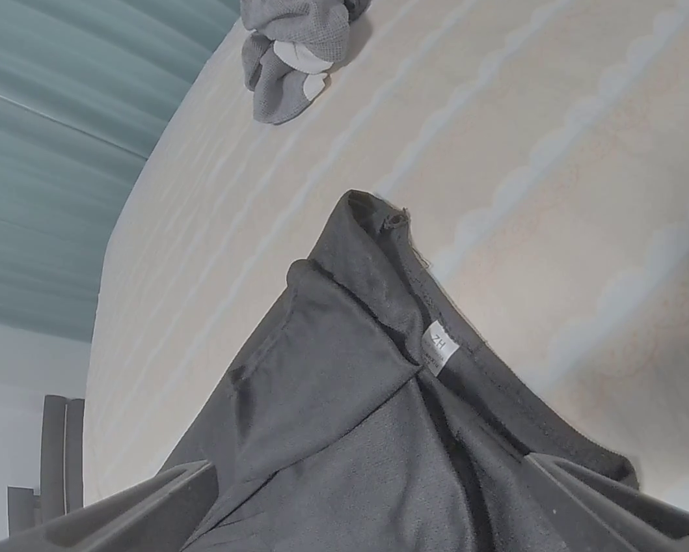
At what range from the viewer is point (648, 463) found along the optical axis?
0.272 feet

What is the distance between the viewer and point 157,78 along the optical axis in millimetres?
1241

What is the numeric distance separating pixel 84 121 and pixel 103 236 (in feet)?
2.290

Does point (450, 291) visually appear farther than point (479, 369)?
Yes

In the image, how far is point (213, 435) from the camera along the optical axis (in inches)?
10.96

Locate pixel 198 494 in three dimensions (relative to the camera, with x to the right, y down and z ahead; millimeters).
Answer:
(-40, 58, 77)

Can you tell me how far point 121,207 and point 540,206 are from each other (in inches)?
78.83

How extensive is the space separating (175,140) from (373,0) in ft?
2.520

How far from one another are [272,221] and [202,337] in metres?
0.156

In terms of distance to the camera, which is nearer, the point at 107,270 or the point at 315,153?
the point at 315,153

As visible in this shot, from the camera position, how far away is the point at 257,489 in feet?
0.722

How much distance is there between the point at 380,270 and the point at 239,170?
0.305 m

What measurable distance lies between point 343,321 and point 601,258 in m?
0.141

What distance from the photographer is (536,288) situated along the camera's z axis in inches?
5.43

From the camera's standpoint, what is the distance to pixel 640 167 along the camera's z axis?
0.379ft

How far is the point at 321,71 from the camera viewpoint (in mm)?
333

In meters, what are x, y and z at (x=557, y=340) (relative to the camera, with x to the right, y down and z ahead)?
(0.090, 0.026, 0.125)

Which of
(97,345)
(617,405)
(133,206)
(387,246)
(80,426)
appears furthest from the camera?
(80,426)

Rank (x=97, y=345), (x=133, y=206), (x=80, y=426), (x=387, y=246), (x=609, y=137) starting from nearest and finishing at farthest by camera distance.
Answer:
(x=609, y=137) → (x=387, y=246) → (x=97, y=345) → (x=133, y=206) → (x=80, y=426)

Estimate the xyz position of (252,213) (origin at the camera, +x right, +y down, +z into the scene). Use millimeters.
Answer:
(-99, -67, 353)

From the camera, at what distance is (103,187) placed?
151.0 cm

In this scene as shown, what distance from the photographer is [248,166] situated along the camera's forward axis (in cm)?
40.3

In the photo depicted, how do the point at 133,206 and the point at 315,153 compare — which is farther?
the point at 133,206
